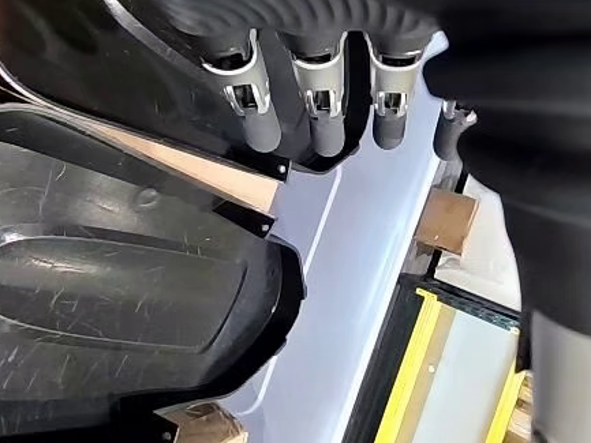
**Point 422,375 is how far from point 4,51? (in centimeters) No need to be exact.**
About 111 cm apart.

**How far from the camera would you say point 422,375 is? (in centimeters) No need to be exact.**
The camera is 109 cm from point 422,375.

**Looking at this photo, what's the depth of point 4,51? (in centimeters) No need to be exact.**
Its depth is about 20 cm.

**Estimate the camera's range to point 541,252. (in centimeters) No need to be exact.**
Roughly 6 cm.

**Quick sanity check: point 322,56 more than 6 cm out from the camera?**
yep

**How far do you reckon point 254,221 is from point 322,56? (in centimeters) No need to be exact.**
15 cm or so.

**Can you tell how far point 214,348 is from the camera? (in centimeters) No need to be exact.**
It's 34 cm away.

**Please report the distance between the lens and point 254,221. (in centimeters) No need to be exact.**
Close to 28 cm.

